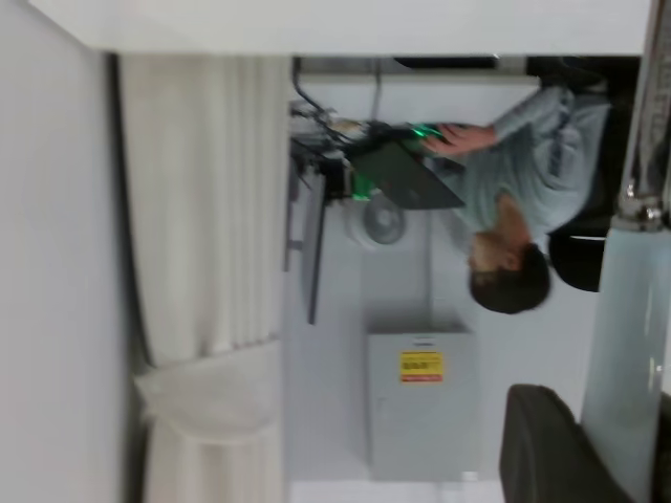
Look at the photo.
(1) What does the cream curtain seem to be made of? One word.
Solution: Fabric
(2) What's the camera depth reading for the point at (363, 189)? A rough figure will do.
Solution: 2.3 m
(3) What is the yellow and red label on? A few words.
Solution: On the grey wall box
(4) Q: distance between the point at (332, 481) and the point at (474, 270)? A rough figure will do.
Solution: 1.9 m
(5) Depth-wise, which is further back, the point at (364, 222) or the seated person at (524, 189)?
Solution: The point at (364, 222)
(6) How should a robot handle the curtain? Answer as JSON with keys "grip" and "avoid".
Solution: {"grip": "gently pinch a fold", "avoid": "yanking it"}
